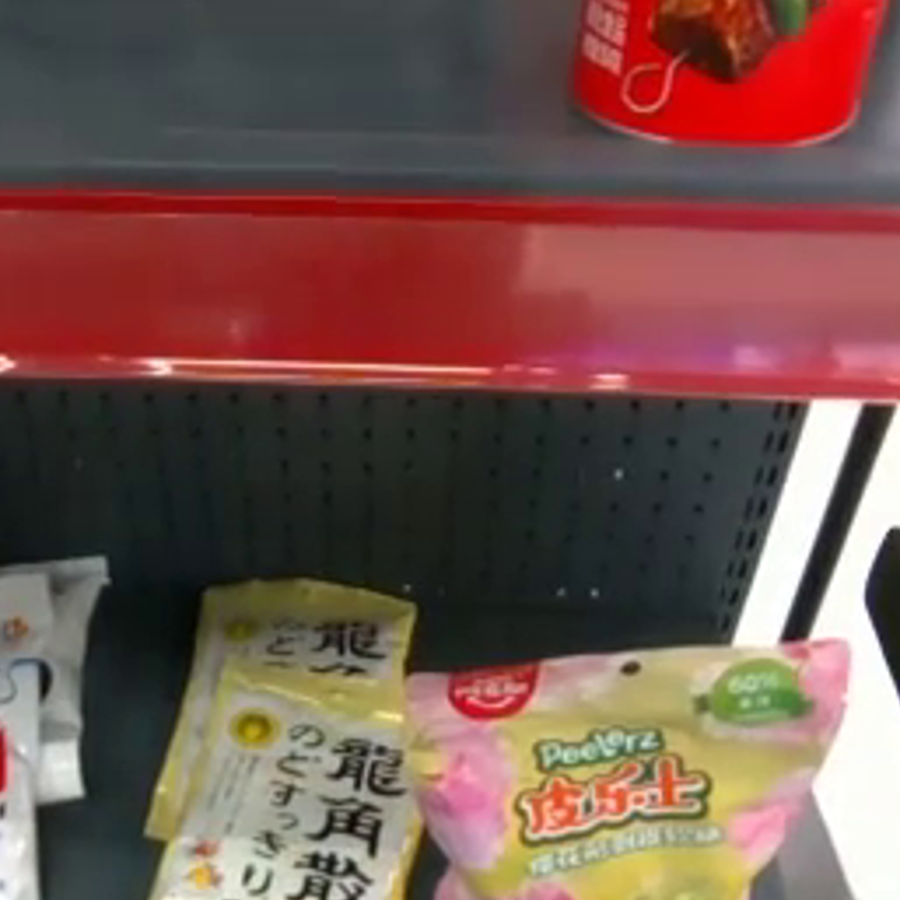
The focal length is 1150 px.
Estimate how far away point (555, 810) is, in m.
0.487
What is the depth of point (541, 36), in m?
0.308
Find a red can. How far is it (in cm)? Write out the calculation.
Position in the image: (723, 61)
Opposite edges: (576, 61), (870, 61)
Span in the image = 870 - 576 = 294 px
Actual span ~ 6.1 cm
Depth = focal length * actual span / span in the image = 1150 * 6.1 / 294 = 23.9 cm
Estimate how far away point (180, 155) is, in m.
0.247
